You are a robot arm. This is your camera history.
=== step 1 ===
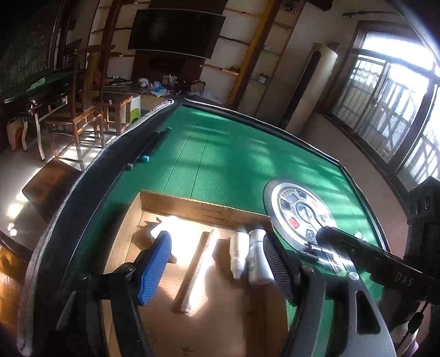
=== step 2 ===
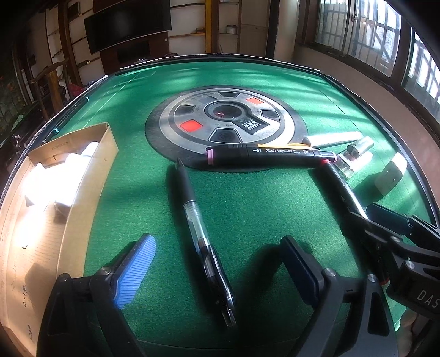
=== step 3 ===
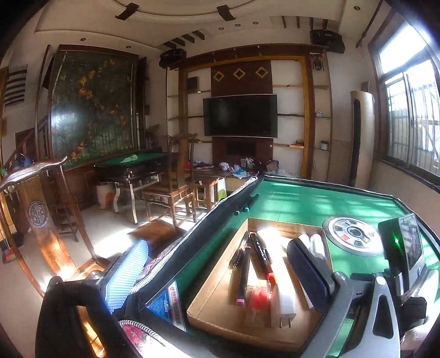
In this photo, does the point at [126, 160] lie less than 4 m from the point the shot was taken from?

yes

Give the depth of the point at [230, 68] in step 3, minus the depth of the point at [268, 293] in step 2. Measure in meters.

2.250 m

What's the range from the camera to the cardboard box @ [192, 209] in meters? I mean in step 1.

0.240 m

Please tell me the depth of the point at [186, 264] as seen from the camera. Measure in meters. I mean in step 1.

0.199 m

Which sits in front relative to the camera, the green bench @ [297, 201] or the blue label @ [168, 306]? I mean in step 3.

the blue label

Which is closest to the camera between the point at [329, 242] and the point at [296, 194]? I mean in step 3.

the point at [329, 242]

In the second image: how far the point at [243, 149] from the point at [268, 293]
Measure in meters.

0.123 m

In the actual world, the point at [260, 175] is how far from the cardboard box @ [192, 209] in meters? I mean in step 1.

0.221 m

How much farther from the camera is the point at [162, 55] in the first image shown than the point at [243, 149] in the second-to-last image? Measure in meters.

1.555 m

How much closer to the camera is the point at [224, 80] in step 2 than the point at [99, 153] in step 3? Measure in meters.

2.098 m

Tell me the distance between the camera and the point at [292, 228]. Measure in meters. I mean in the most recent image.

0.386 m

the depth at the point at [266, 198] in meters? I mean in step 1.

0.345 m

